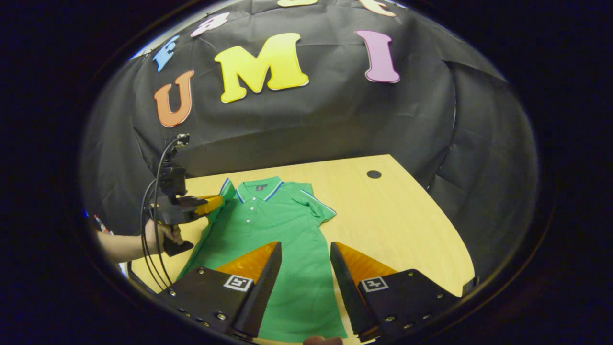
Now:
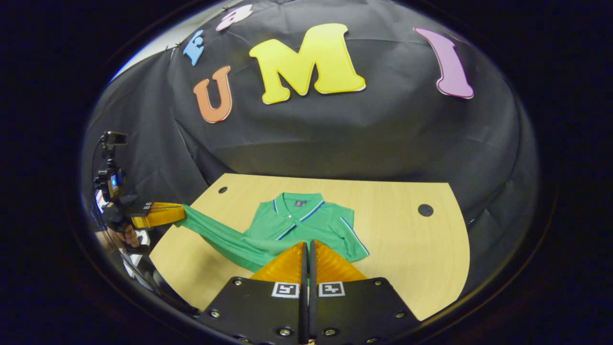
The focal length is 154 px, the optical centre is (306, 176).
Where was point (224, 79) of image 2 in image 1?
[187, 83]
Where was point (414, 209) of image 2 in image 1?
[363, 175]
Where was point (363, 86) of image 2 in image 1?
[306, 81]
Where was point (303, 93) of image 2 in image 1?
[258, 90]
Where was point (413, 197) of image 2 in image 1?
[360, 167]
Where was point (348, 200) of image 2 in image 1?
[304, 177]
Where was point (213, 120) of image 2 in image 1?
[171, 124]
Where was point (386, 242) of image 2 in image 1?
[348, 201]
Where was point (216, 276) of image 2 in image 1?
hidden
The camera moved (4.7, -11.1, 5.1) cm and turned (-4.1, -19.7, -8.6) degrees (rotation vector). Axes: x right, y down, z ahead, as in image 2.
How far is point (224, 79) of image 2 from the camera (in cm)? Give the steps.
Same point in image 1: (187, 83)
Lens distortion: too large to triangulate
Estimated depth ≈ 45.2 cm
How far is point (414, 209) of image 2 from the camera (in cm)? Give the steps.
Same point in image 1: (363, 175)
Lens distortion: too large to triangulate
Estimated depth ≈ 38.6 cm
